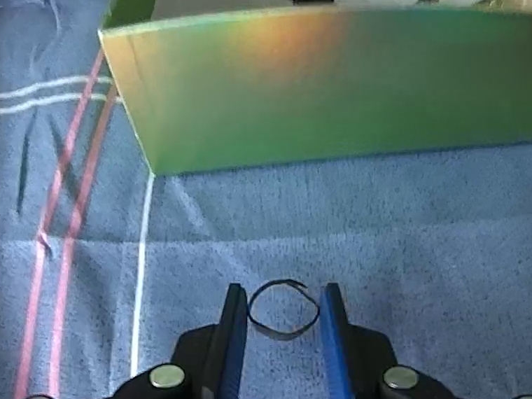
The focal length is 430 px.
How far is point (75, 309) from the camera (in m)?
0.141
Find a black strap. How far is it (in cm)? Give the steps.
Pixel: (294, 284)
Endpoints: (263, 283), (300, 335)
Apparent size = sqrt((300 - 263)**2 + (335 - 283)**2) = 64 px
True size ~ 2.2 cm
Depth = focal length * true size / apparent size = 430 * 2.2 / 64 = 14.8 cm
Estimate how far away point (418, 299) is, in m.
0.140
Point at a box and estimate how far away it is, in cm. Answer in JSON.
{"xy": [228, 75], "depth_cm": 13.4}
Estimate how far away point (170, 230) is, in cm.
16.0
